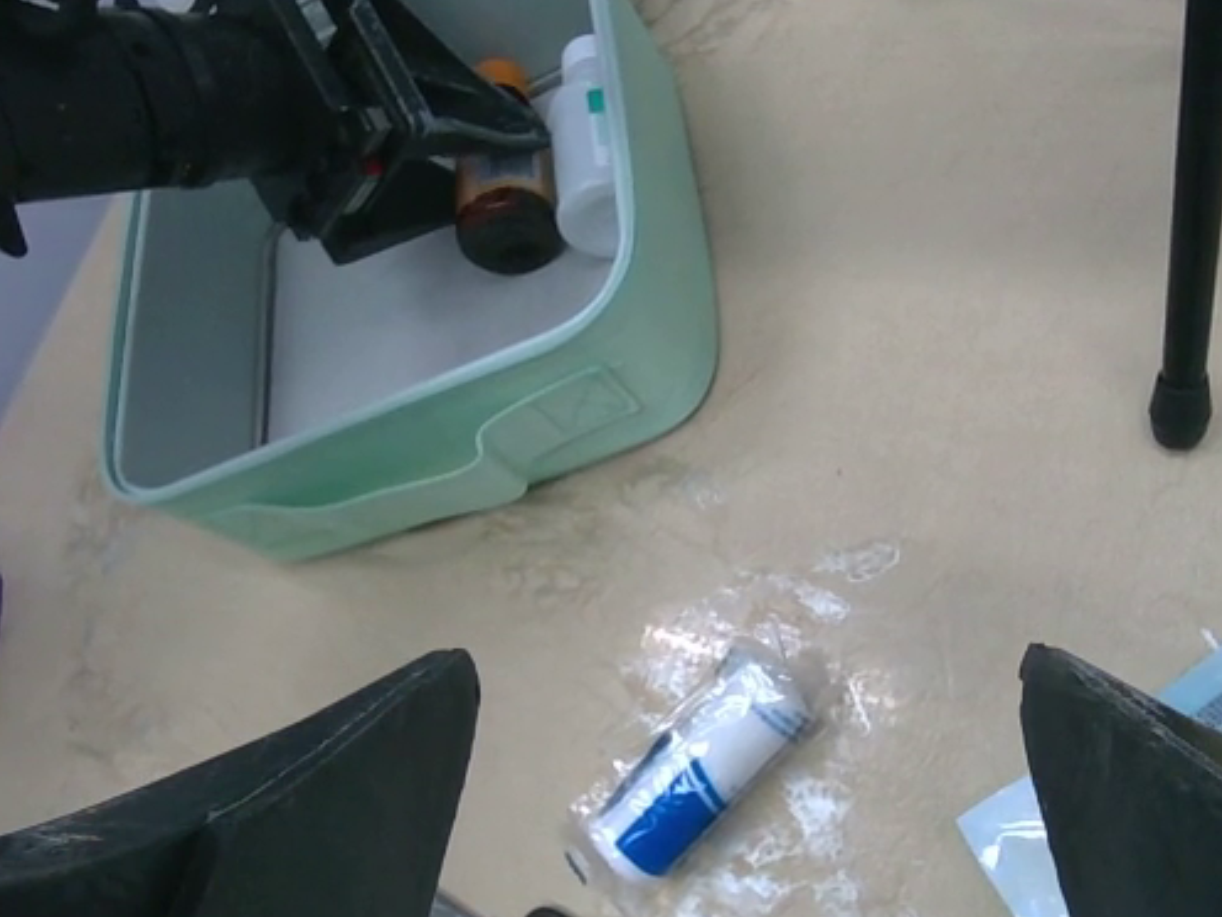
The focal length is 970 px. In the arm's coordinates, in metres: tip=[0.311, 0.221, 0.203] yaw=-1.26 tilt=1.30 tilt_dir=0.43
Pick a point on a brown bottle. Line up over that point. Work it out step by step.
Brown bottle: at (511, 237)
Spot straight below the gripper: (967, 820)
Gap right in the picture ≈ -0.169 m
Gap up in the picture ≈ 0.249 m
Picture right, in the arm's axes = (cos(yaw), sin(yaw)) = (cos(-1.26), sin(-1.26)) = (0.306, -0.952)
Picture up, in the arm's axes = (-sin(yaw), cos(yaw)) = (0.952, 0.306)
Move = gap right · picture right + gap up · picture up = -0.169 · (0.306, -0.952) + 0.249 · (0.952, 0.306) = (0.185, 0.237) m
Goal = tip + move = (0.311, 0.221) + (0.185, 0.237) = (0.496, 0.458) m
Distance to move = √(0.185² + 0.237²) = 0.301 m
Lined up to begin with (within 0.02 m)? 0.301 ≥ 0.02, so no
